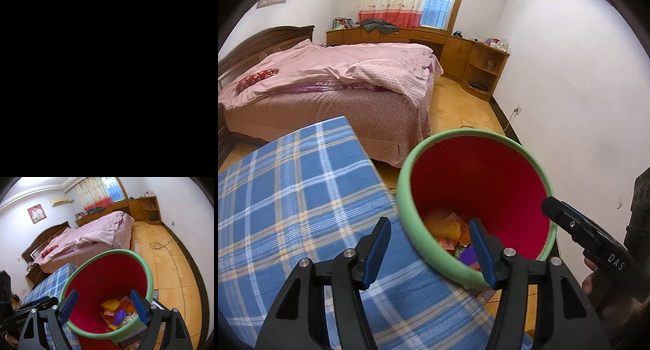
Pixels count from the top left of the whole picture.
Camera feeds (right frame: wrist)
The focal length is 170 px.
Q1. Along the viewing direction, how far away is the point at (323, 194)? Tell me briefly.
A1. Somewhere near 17.2cm.

Q2. Which of these is closer to the viewer: the point at (392, 139) or the point at (487, 93)? Answer in a sentence.
A2. The point at (392, 139) is closest.

Q3. The point at (489, 63) and the point at (523, 263): which of them is farther from the lens? Answer in a sentence.
A3. The point at (489, 63) is further away.

Q4. Report the depth value at the point at (365, 48). Tell me briefly.
A4. Close to 116.1cm.

Q5. please estimate depth for the point at (449, 47)
Tell me briefly.
A5. About 206.3cm from the camera.

